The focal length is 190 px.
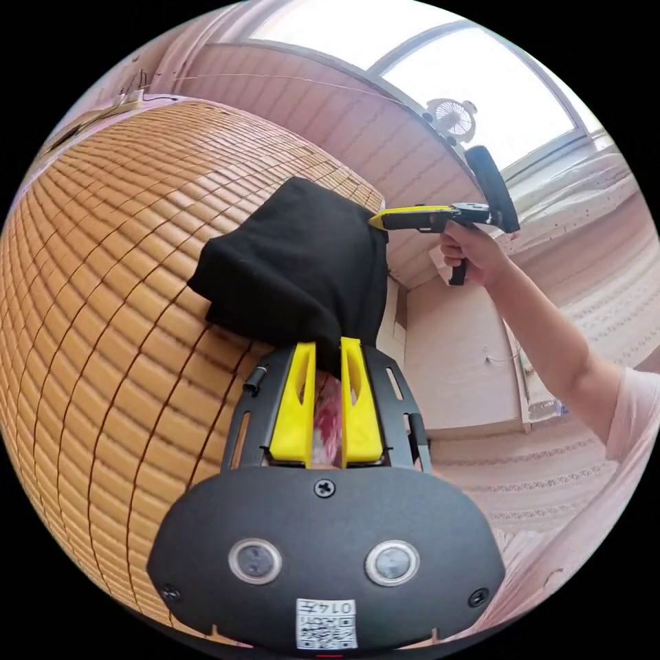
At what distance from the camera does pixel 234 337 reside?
0.176m
